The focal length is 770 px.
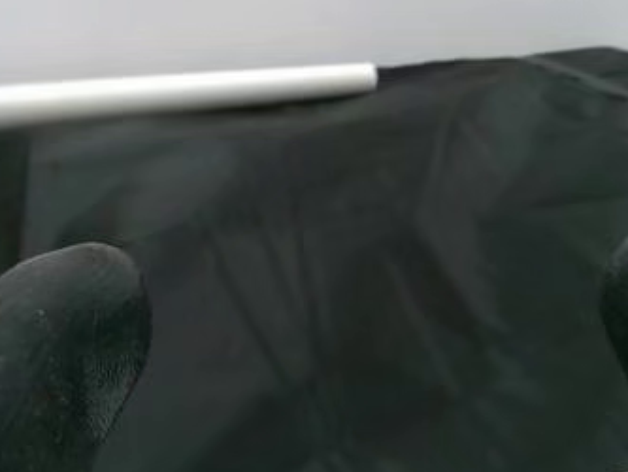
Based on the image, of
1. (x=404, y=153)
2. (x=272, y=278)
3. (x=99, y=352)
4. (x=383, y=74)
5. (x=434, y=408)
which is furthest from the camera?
(x=383, y=74)

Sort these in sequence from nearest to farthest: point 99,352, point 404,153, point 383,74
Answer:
point 99,352 → point 404,153 → point 383,74

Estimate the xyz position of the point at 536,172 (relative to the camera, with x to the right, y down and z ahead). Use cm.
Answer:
(14.0, -4.0, 48.1)

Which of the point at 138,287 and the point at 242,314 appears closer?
the point at 138,287

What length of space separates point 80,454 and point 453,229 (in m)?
0.34

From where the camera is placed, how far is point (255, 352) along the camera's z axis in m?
0.30

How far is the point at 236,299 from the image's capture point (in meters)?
0.34

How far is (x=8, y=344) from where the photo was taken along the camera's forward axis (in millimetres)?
69

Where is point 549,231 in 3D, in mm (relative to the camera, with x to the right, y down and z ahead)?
(124, -3, 404)

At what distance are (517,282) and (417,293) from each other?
48 millimetres

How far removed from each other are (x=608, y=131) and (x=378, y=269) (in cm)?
28.0

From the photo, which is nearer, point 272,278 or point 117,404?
point 117,404

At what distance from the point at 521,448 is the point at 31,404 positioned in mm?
214

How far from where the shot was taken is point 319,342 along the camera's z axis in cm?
31.2

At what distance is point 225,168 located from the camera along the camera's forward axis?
0.49m

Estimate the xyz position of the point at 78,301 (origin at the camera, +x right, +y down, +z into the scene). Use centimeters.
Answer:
(-2.5, 0.7, 8.1)

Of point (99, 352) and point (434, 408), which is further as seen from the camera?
point (434, 408)

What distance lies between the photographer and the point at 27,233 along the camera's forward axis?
1.368ft

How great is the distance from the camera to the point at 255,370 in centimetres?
29.4

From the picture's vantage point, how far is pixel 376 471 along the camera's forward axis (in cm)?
24.3

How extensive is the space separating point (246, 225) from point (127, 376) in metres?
0.32

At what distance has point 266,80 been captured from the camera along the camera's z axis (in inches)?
23.48

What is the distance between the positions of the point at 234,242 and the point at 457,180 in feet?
0.50
